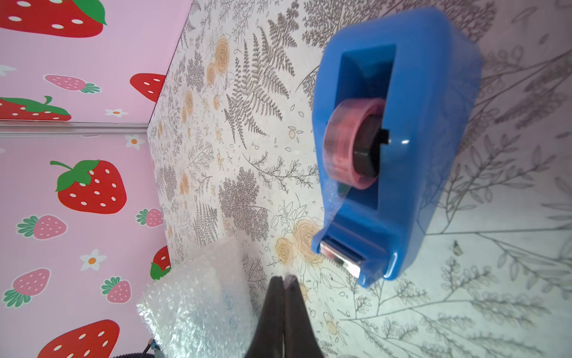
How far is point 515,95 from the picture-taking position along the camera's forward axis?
8.4 cm

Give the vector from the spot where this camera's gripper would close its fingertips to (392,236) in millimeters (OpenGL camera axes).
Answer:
(54, 23, -4)

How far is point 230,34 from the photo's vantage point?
9.42 inches

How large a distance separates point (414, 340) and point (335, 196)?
3.96 inches

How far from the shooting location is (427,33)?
6.5 cm

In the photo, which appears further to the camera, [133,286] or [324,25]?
[133,286]

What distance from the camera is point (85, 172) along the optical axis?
2.220ft

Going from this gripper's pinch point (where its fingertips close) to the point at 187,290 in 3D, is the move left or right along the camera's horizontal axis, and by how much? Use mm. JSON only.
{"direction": "left", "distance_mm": 94}

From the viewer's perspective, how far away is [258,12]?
0.198 meters

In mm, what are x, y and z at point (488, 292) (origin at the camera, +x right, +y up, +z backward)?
(100, -53, -98)

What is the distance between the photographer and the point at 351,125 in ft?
0.263

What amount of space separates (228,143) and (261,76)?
0.105 meters

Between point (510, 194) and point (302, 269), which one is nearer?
point (510, 194)

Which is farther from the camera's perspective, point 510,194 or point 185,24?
point 185,24

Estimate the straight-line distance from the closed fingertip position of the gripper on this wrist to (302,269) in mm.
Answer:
109

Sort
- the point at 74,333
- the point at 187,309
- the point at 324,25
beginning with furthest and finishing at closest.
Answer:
the point at 74,333, the point at 187,309, the point at 324,25

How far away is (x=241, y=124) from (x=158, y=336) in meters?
0.218

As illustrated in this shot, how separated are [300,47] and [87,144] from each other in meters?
0.865

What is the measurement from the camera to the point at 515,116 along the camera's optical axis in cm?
8.4

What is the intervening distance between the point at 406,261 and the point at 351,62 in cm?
9.8

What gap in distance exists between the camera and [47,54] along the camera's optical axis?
39.7 cm

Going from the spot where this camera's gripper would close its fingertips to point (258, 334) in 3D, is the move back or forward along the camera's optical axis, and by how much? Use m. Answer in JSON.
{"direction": "back", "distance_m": 0.032}

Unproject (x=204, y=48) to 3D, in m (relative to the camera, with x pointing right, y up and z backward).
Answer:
(-0.115, 0.176, -0.297)

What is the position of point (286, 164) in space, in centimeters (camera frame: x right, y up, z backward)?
(0.4, 1.0, -19.5)

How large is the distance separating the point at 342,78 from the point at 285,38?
0.374 feet

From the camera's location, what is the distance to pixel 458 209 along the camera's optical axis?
4.02 inches

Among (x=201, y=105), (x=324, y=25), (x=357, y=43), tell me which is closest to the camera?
(x=357, y=43)
